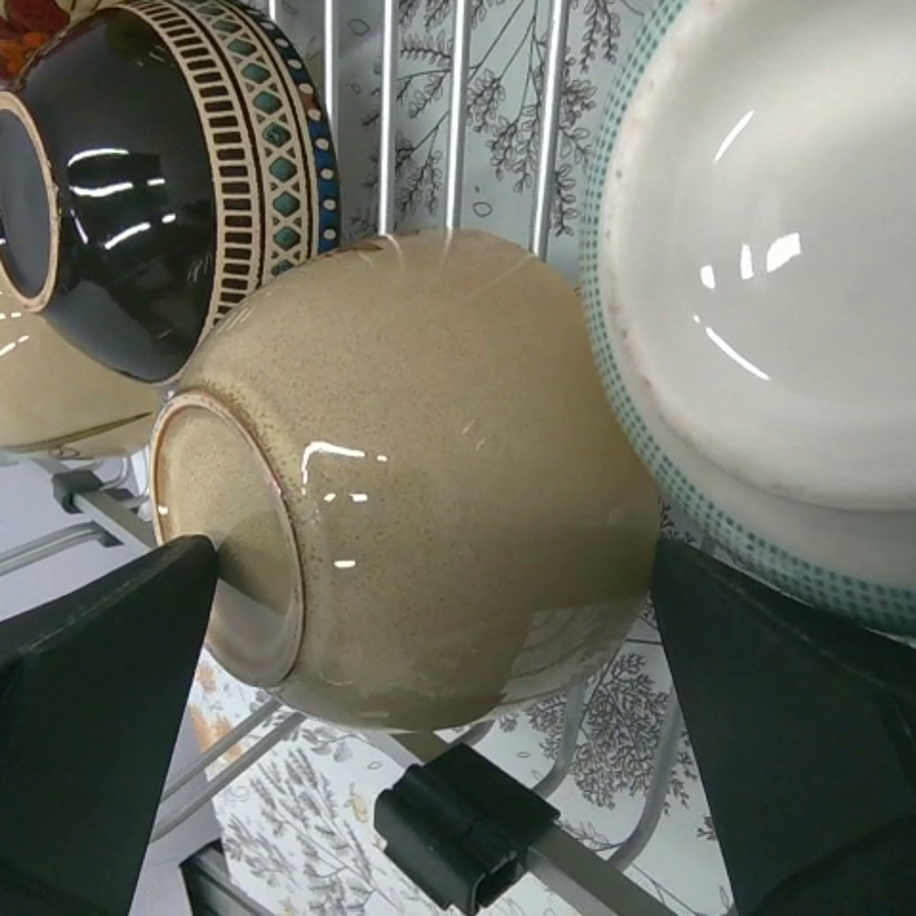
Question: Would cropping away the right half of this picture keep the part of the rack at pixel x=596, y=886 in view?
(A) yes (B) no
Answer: B

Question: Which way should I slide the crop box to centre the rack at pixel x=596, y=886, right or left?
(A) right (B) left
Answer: A

